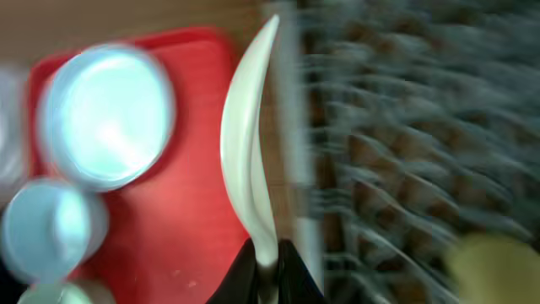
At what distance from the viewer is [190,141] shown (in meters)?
0.347

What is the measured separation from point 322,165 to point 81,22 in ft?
1.280

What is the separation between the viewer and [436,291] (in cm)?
28.5

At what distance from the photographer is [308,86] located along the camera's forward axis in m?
0.319

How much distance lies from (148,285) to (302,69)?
0.329 meters

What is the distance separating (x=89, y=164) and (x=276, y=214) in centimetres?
25.9

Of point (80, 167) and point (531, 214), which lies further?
point (80, 167)

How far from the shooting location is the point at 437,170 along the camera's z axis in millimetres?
293

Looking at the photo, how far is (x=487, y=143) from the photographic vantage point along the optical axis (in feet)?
0.921

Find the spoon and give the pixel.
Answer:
(248, 143)

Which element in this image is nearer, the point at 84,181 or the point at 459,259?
the point at 459,259

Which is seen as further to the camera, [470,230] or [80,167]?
[80,167]

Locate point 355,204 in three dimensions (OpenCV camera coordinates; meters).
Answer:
(0.099, 0.060, 0.307)

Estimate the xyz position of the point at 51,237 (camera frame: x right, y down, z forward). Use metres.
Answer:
(-0.290, 0.116, 0.364)

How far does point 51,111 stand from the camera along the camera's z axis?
1.197 ft

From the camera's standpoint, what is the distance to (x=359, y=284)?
29.9 centimetres

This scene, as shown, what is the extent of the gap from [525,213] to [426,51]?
0.193m

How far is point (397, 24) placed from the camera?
12.00 inches
